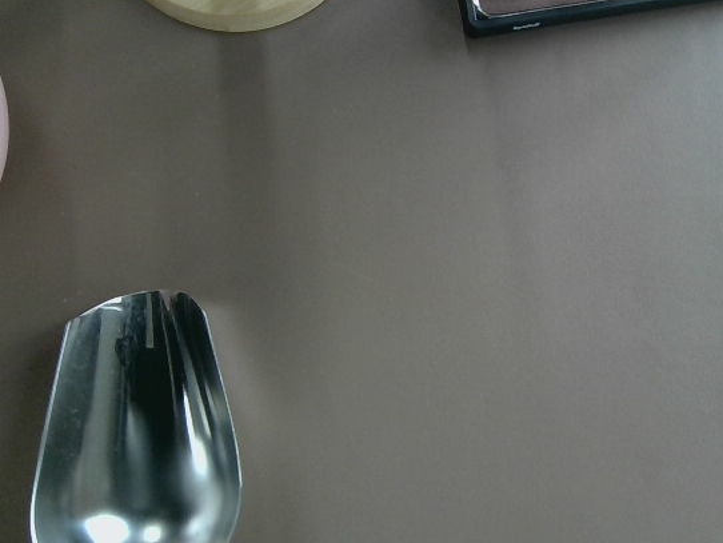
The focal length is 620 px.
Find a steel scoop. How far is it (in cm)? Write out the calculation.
Pixel: (138, 456)
Edge pixels: (47, 416), (230, 416)
Size in the image = 230 - 47 = 183 px
Real size ~ 8.6 cm
Depth = focal length * real size / size in the image = 620 * 8.6 / 183 = 29.1 cm
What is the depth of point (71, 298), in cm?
32.9
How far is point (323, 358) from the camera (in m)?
0.336
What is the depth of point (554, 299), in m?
0.347
